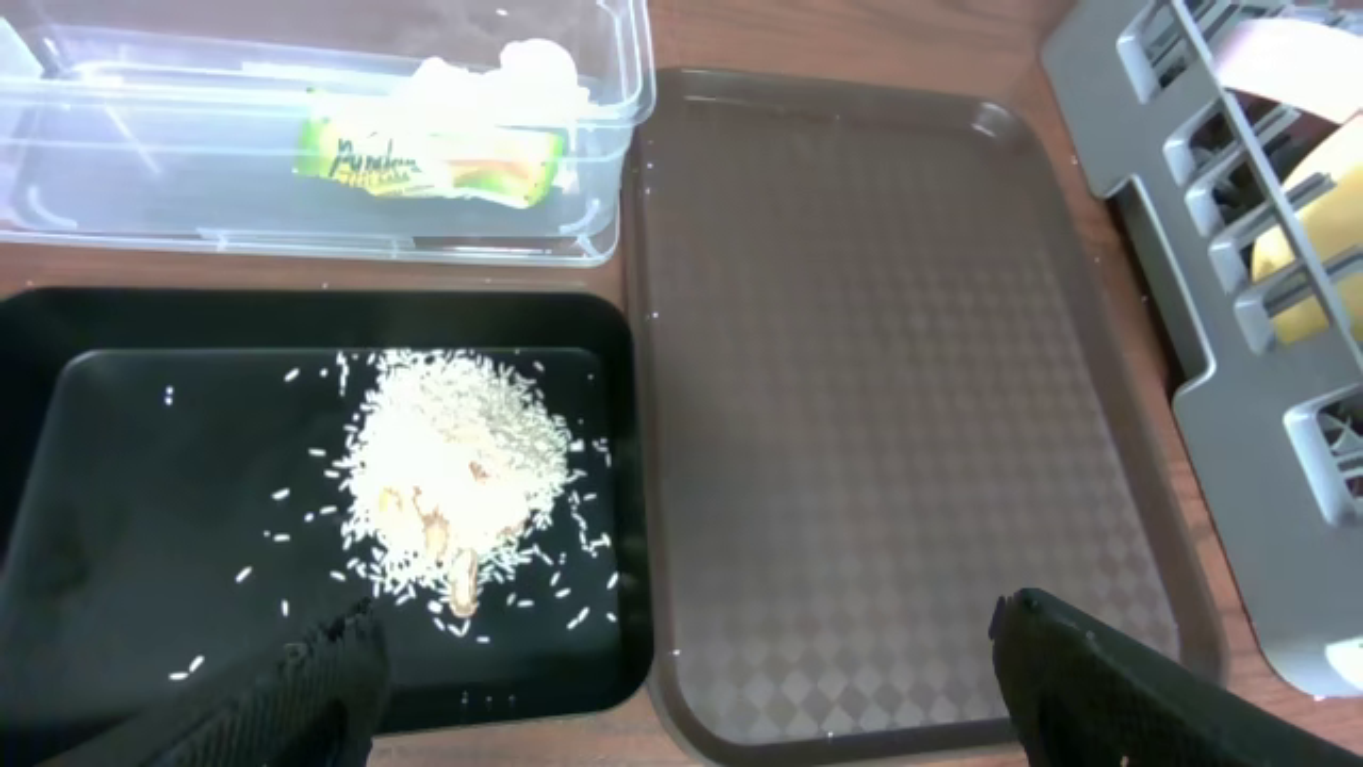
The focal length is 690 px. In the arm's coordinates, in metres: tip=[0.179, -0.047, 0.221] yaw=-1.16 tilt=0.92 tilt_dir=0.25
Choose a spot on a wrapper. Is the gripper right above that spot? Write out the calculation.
Wrapper: pixel (433, 158)
Spot straight below the gripper: (575, 687)
Offset right in the image ≈ -0.086 m
Offset up in the image ≈ 0.220 m
Image right, in the arm's axes = (cos(yaw), sin(yaw)) = (cos(-1.16), sin(-1.16)) = (0.399, -0.917)
Image up, in the arm's axes = (-sin(yaw), cos(yaw)) = (0.917, 0.399)
Move = offset right × image right + offset up × image up = -0.086 × (0.399, -0.917) + 0.220 × (0.917, 0.399) = (0.167, 0.167) m
Goal = tip + move = (0.179, -0.047) + (0.167, 0.167) = (0.346, 0.120) m
Distance to move = √(0.167² + 0.167²) = 0.236 m
Lined up (within 0.02 m)? 0.236 ≥ 0.02, so no
